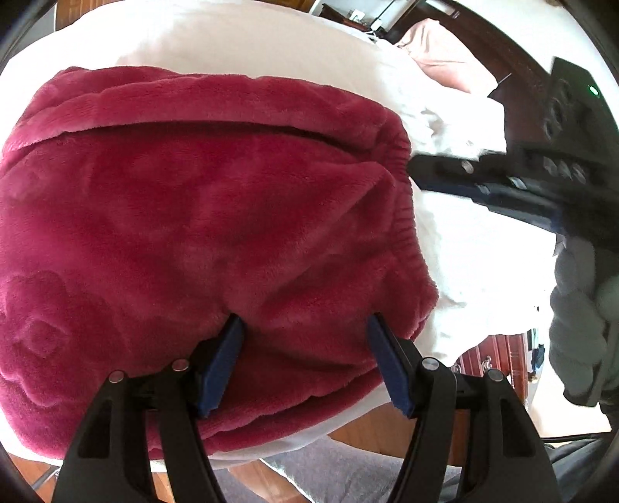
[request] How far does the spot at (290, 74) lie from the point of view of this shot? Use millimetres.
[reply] 274
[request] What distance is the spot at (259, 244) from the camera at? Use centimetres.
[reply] 10.5
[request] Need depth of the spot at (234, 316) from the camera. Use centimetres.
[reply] 10.3
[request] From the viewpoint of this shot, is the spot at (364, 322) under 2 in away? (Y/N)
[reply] N
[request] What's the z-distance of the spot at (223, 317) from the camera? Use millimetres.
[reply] 102
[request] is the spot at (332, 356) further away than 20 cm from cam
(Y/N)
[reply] N
